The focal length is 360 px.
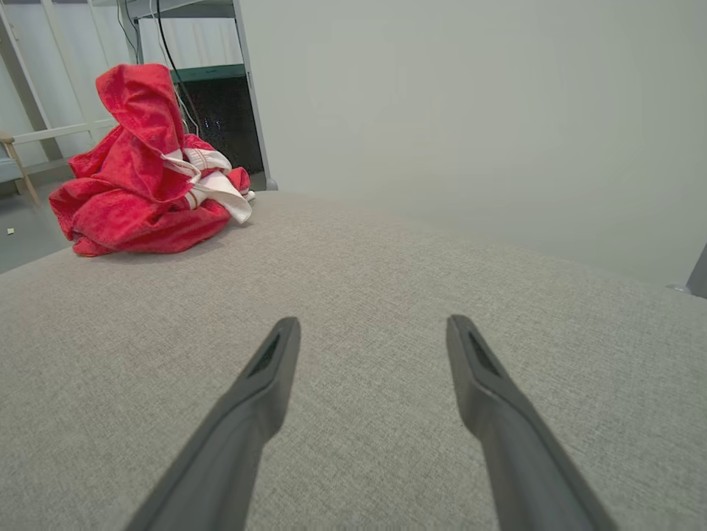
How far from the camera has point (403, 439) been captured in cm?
17.2

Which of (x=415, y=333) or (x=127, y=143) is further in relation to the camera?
(x=127, y=143)

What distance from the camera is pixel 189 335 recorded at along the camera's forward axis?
250 millimetres

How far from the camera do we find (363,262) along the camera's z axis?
0.324 m

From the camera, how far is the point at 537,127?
0.514 metres

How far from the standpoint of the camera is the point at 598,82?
1.456ft

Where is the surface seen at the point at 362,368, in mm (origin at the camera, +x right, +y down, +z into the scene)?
(5, 60, 211)

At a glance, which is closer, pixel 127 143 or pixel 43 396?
pixel 43 396

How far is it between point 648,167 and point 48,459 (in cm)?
63.4

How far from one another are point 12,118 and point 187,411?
2.594m

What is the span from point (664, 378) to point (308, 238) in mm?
305

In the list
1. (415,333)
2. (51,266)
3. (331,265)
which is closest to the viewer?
(415,333)

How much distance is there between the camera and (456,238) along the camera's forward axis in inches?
14.89

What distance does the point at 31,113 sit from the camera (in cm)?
198.8

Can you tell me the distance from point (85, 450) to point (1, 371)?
0.396 ft

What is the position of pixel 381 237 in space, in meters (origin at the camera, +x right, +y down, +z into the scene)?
(0.029, -0.028, 0.377)

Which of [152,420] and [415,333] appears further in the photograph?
[415,333]

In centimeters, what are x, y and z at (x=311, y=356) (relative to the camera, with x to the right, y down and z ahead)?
(-2.6, 5.5, 22.3)

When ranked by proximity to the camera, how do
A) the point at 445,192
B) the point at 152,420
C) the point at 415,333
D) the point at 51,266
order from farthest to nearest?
the point at 445,192 > the point at 51,266 > the point at 415,333 > the point at 152,420

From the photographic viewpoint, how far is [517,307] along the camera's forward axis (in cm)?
25.8

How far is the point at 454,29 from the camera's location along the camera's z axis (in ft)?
1.755

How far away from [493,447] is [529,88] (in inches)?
22.01

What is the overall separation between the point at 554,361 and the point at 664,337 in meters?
0.087
